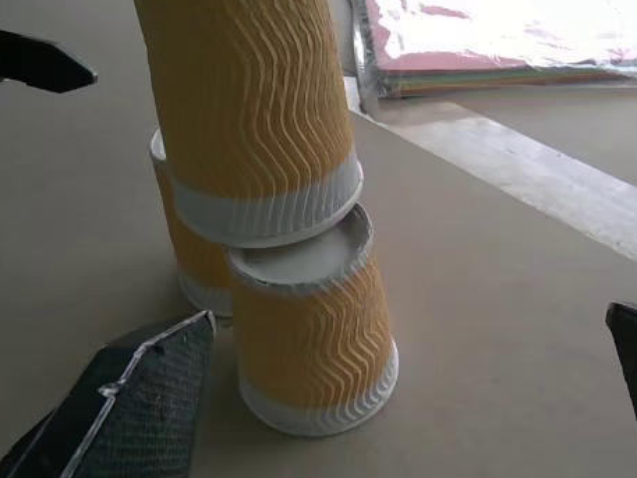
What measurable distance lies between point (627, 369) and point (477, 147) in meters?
0.277

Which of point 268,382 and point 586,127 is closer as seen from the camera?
point 268,382

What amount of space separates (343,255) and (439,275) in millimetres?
108

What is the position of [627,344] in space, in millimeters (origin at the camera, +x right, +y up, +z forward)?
(54, -18, 90)

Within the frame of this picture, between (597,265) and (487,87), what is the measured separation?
18.2 cm

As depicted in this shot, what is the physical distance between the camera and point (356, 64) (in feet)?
1.419

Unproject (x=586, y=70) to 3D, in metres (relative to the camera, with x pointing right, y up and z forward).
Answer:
(0.195, 0.123, 0.391)

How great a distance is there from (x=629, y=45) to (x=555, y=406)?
0.313m

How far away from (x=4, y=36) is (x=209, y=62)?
24.8cm

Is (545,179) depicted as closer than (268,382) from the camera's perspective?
No

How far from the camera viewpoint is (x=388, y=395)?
0.744ft

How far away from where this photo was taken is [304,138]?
0.161 meters

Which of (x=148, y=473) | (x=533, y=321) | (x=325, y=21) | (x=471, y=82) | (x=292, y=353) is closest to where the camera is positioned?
(x=148, y=473)

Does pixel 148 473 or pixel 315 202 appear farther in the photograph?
pixel 315 202

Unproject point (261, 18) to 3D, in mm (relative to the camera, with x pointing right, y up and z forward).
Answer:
(-14, 55, 141)

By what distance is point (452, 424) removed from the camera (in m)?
0.220

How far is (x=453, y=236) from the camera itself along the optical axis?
29.6cm

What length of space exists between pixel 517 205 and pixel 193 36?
220 mm

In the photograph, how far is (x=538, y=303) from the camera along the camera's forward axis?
25.7 cm

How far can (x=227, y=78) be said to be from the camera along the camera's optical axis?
0.486ft

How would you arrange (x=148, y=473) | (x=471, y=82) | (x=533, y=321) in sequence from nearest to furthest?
(x=148, y=473) < (x=533, y=321) < (x=471, y=82)

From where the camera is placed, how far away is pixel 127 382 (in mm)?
69

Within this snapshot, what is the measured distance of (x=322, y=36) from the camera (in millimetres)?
155
